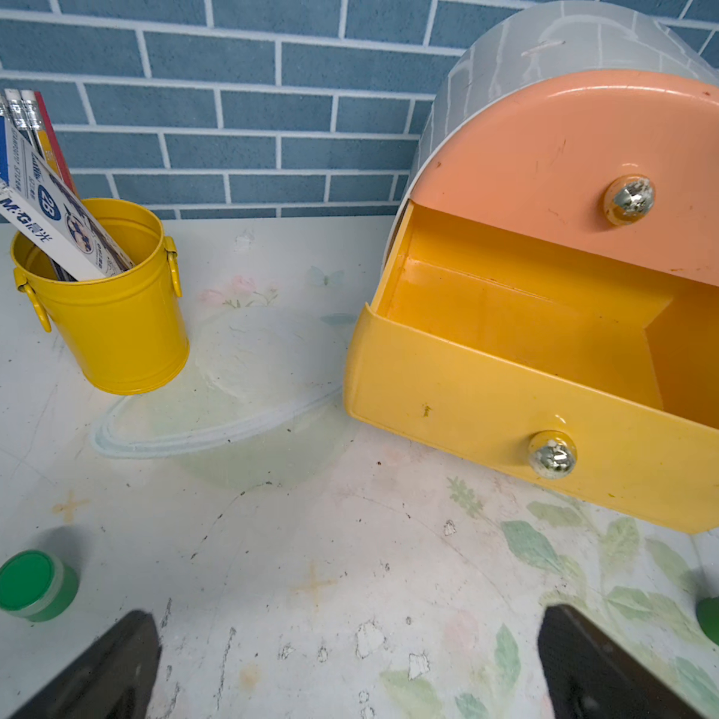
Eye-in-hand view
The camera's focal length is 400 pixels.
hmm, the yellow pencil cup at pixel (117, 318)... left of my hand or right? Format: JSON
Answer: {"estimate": "left"}
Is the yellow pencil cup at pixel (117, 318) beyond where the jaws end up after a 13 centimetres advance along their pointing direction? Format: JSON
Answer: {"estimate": true}
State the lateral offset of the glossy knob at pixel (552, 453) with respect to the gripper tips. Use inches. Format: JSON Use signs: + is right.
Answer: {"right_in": 3.9}
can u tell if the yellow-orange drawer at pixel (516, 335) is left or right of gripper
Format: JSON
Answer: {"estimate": "right"}
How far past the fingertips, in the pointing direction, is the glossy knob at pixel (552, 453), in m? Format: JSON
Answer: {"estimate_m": 0.099}
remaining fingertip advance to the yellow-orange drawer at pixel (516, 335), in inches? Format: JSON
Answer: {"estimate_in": 9.0}
